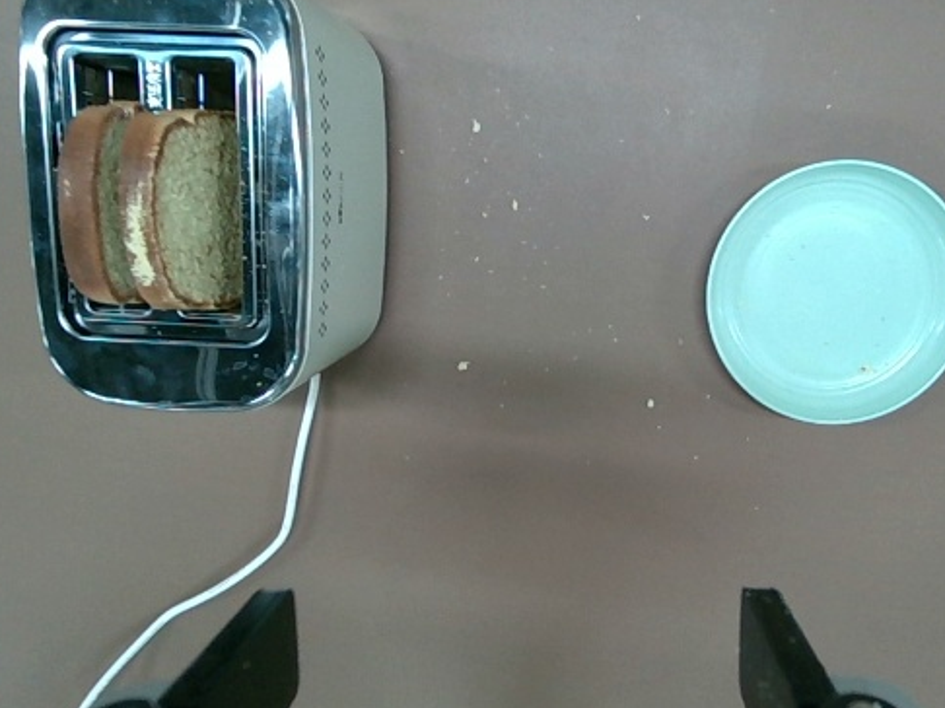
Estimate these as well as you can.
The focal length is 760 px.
Q1. To get the toaster farther from the gripper, should someone slide it left or right in the camera image?
A. left B. right
A1. A

Q2. Does the left half of the photo contain more or less of the toaster than the right half?
A. more B. less
A2. A

